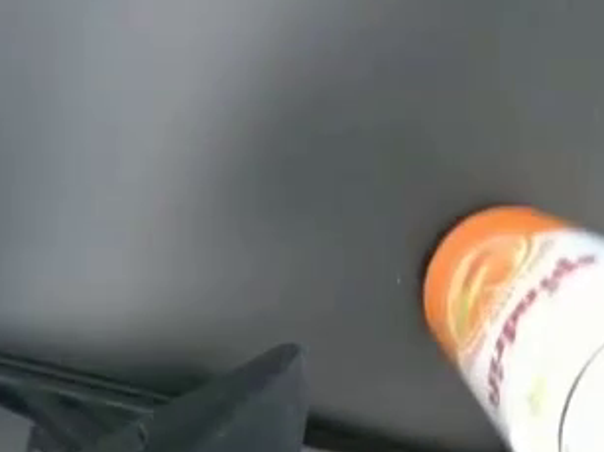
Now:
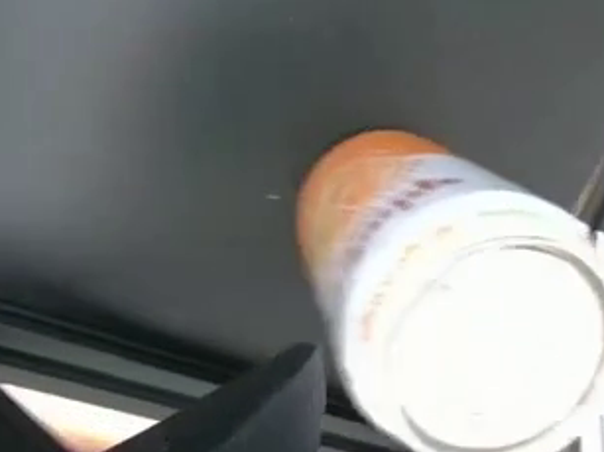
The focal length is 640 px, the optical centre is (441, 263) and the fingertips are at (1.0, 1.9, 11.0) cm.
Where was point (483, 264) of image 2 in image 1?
out of view
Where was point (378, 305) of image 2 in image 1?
[542, 384]
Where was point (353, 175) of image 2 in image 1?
[484, 257]
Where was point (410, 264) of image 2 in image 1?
[566, 342]
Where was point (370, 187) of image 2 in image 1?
[507, 268]
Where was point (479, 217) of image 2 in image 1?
out of view
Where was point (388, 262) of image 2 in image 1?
[544, 342]
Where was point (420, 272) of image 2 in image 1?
[578, 350]
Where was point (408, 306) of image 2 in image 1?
[572, 383]
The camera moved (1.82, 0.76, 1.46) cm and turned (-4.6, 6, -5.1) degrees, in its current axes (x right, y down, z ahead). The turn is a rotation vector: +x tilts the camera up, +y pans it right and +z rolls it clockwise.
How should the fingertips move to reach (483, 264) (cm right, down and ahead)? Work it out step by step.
Match in image 1: out of view, so can't triangulate
Estimated depth: about 12.8 cm
Right of the camera = (x - centre x) * depth / focal length = (483 - 441) * 12.8 / 640 = 0.8 cm
Down from the camera = (y - centre y) * depth / focal length = (264 - 263) * 12.8 / 640 = 0.0 cm
From the fingertips = (right, down, depth) - fingertips = (0.8, 0.0, 12.8) - (1.0, 1.9, 11.0) = (-0.2, -1.9, 1.8) cm
Between the fingers? no
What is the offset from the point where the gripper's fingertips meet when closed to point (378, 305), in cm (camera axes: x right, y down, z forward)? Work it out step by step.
Match in image 1: (542, 384)
Lens distortion: small
With the camera's turn undone = (542, 384) rotated by (4.6, -6, 5.1) degrees = (465, 336)
Disparity in x = 465 - 378 = 87 px
Pixels from centre = 465 - 441 = 24 px
Depth = (focal length * move right - pixels from centre * move ahead) / disparity = (640 * 1.82 - 24 * 1.46) / 87 = (1164.8 - 35.04) / 87 = 1129.76 / 87 = 13.0 cm
Right of the camera = (x - centre x) * depth / focal length = (378 - 441) * 13.0 / 640 = -1.3 cm
Down from the camera = (y - centre y) * depth / focal length = (305 - 263) * 13.0 / 640 = 0.9 cm
From the fingertips = (right, down, depth) - fingertips = (-1.3, 0.9, 13.0) - (1.0, 1.9, 11.0) = (-2.3, -1.0, 2.0) cm
Between the fingers? no
